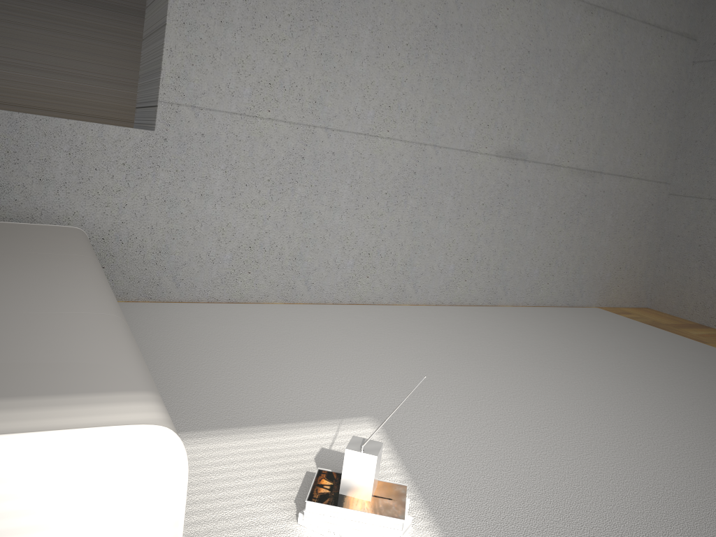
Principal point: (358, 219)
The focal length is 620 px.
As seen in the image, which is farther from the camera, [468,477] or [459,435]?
[459,435]

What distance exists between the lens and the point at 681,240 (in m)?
5.63

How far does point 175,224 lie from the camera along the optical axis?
3.71 m

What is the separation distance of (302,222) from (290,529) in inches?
101

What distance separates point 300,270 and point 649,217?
346 centimetres

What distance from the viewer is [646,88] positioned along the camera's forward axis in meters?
5.43

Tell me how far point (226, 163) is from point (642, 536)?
287 cm

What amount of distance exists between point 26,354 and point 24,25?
6.62m

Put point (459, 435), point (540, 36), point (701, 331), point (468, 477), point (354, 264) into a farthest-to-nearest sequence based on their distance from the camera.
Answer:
point (701, 331) > point (540, 36) > point (354, 264) > point (459, 435) > point (468, 477)

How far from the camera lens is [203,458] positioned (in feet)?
6.46

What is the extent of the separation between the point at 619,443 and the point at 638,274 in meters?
3.57

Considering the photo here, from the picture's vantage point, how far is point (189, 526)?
1612mm

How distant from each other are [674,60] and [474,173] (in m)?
2.39

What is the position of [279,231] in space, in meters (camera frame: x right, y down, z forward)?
(-0.51, 0.08, 4.03)

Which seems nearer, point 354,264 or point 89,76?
point 354,264

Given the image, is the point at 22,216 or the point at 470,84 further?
the point at 470,84

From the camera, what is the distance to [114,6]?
7.09 m

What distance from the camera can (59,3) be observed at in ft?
22.4

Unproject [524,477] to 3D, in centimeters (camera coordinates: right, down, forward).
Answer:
(58, 89, 214)

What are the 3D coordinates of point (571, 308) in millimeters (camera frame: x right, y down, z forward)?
(1842, 767, 5330)

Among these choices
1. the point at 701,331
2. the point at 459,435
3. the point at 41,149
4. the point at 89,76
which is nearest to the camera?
the point at 459,435

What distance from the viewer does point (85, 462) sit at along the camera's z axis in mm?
974

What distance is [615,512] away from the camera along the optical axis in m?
1.98
